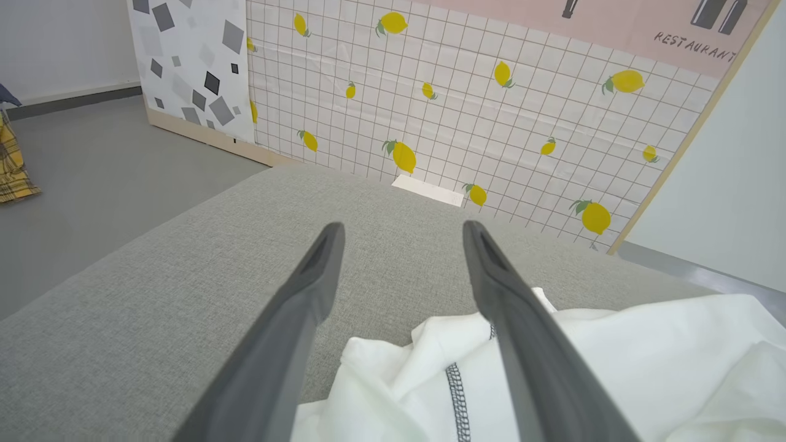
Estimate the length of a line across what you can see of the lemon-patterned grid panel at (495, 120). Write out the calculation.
True span ≈ 121.3 cm
Endpoints: (246, 53), (666, 166)
Span in pixels = √((666 − 246)² + (166 − 53)²) = 435 px
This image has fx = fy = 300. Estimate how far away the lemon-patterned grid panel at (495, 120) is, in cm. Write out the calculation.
Depth = focal length × true span / span in pixels = 300 × 121.3 / 435 = 83.7 cm
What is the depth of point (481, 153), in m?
0.86
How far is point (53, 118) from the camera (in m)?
1.17
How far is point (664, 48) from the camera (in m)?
0.62
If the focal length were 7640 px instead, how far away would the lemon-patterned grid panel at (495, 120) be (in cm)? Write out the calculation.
Depth = focal length × true span / span in pixels = 7640 × 121.3 / 435 = 2130.4 cm
